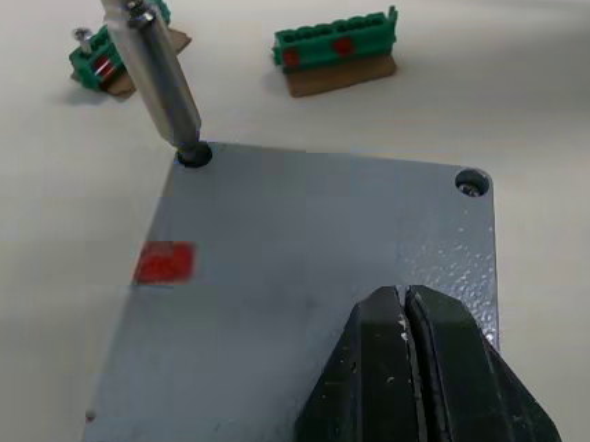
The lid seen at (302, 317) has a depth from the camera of 9.7 cm.
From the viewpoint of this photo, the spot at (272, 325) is 9.7 cm away.
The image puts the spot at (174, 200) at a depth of 11.3 cm.
